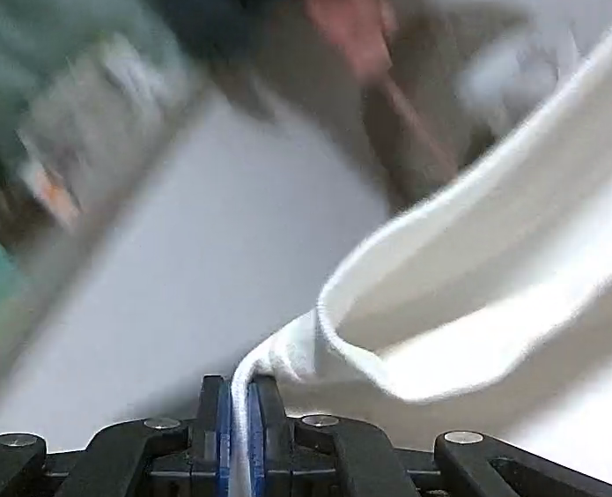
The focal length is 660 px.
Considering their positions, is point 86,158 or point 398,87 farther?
point 398,87

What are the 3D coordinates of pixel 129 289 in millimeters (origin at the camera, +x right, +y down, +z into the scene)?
(-239, 56, 869)

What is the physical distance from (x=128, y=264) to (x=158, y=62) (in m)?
0.45

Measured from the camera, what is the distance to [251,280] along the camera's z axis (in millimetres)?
1106

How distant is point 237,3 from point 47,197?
49.5cm

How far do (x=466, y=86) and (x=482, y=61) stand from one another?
0.13 metres

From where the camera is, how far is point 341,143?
1490 millimetres

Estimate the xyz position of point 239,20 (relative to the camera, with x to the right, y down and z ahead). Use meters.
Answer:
(-0.115, -0.409, 1.132)

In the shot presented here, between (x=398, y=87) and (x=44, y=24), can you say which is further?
(x=398, y=87)

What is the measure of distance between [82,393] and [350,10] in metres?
0.90

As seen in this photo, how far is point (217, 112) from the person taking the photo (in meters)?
1.30

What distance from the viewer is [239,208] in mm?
1187

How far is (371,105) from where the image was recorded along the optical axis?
1.45 meters

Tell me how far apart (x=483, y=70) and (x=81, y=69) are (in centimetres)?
83.2

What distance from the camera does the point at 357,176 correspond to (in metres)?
1.53

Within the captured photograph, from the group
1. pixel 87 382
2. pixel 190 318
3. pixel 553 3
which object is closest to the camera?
pixel 87 382

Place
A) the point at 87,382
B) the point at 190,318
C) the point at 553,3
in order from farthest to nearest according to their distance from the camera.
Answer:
the point at 553,3, the point at 190,318, the point at 87,382

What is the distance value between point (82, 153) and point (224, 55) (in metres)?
0.32

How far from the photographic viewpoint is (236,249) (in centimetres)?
111.3

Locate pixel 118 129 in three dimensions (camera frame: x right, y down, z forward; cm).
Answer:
(-32.0, -20.5, 108.7)

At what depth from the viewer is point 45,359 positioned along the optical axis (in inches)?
27.52

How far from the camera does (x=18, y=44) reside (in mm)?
1079

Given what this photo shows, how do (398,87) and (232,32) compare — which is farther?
(398,87)
